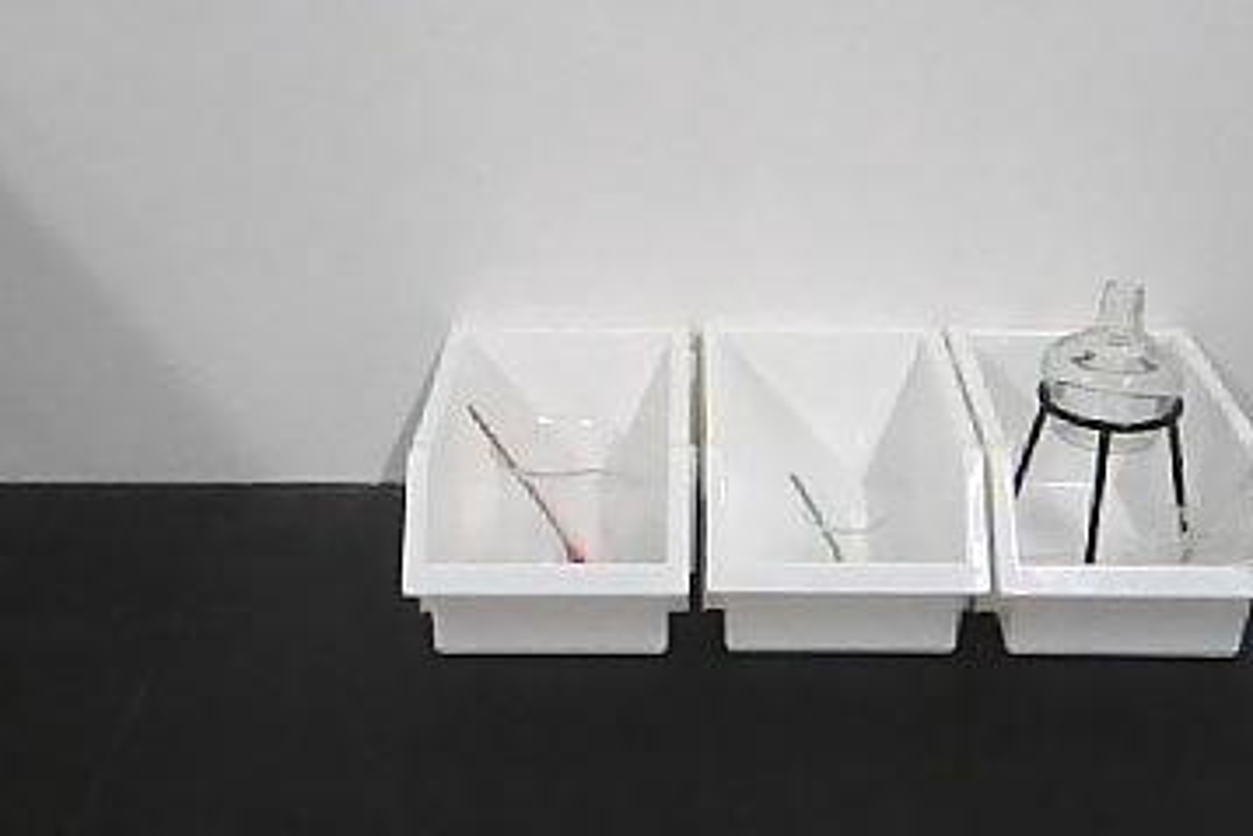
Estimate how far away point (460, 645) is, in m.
0.957
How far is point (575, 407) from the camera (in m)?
1.116
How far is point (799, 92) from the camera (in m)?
1.048
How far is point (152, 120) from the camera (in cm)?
105.2
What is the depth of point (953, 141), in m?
1.057
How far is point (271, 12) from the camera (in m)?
1.025
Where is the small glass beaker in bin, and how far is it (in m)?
(558, 449), 1.117 m
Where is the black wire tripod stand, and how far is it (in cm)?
(1156, 421), 104.7 cm
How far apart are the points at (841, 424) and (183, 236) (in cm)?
43.4
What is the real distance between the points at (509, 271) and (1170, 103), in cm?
42.1
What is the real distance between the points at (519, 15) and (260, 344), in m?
0.271
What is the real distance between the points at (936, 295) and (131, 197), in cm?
50.9
